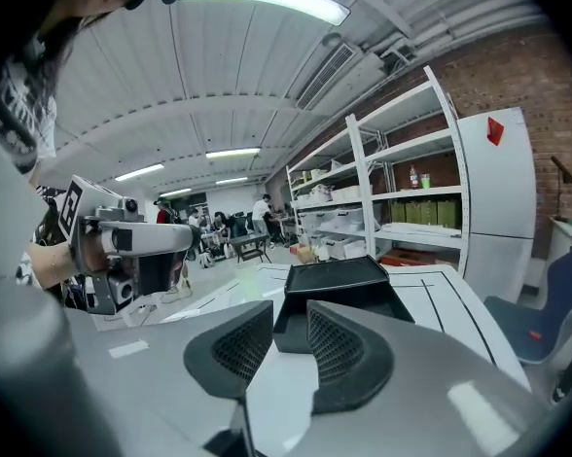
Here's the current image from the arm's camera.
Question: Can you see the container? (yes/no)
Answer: Yes.

